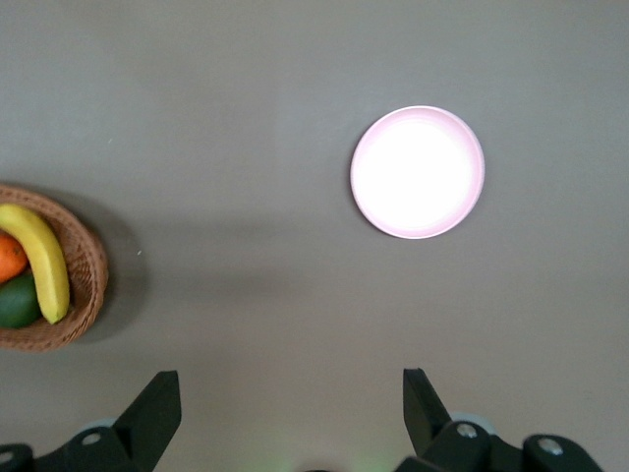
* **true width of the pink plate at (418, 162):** 0.20 m.
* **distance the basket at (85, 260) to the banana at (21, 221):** 0.10 m.
